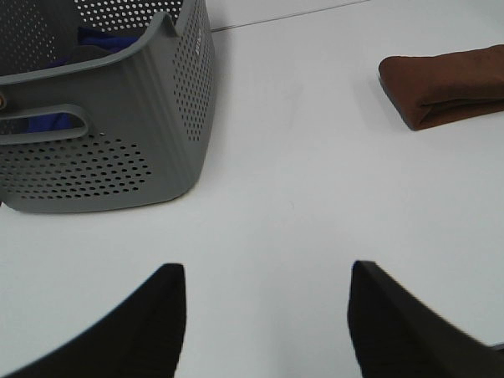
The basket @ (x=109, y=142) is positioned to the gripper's left.
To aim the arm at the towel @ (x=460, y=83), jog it 22.6 cm right and 1.0 cm up.
